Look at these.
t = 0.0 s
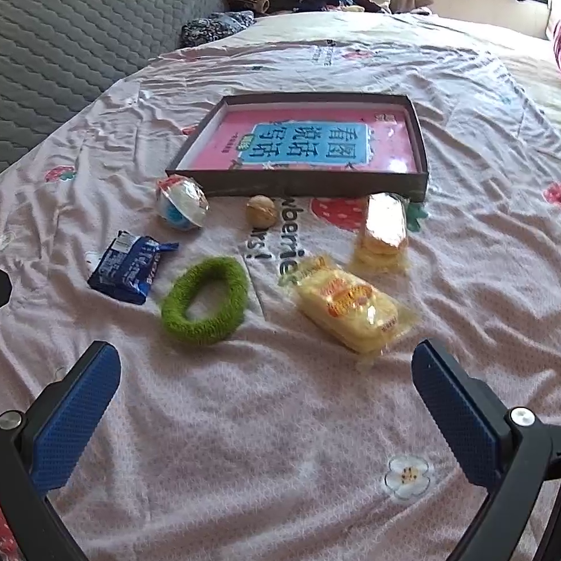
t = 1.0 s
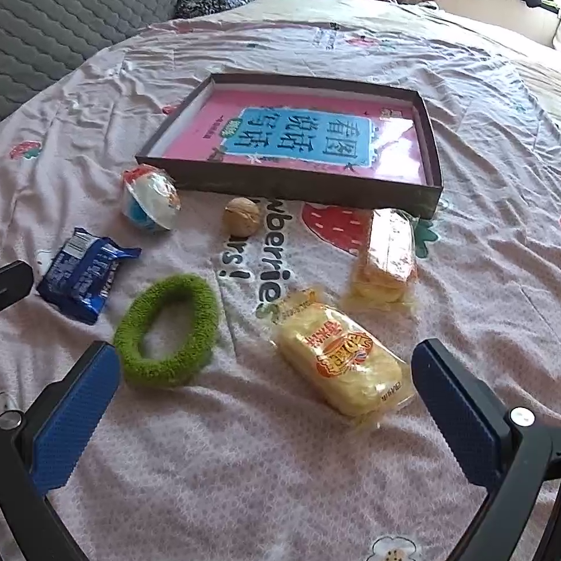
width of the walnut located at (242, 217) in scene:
33 mm
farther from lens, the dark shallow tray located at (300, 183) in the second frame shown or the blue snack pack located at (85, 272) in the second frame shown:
The dark shallow tray
